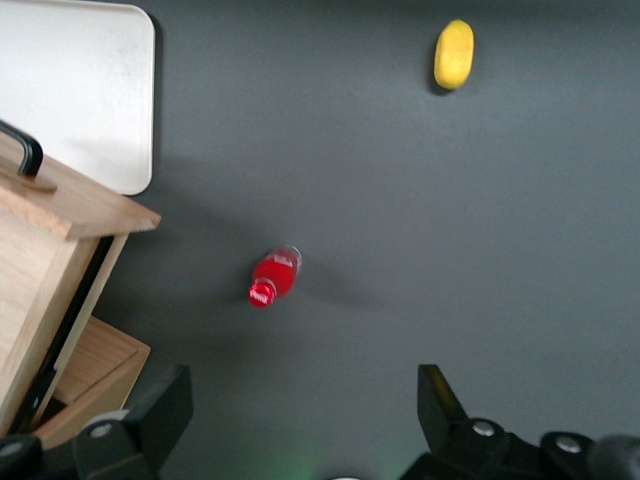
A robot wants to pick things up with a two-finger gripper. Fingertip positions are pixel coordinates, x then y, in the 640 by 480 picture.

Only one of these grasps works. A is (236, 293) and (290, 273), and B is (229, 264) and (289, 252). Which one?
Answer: A

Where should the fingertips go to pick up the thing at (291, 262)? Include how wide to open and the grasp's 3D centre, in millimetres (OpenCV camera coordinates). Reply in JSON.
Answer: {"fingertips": [[255, 263], [260, 313]], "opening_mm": 68, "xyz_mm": [-85, 62, 494]}

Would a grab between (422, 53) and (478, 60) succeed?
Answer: Yes

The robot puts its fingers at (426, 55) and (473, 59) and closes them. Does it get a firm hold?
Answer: Yes

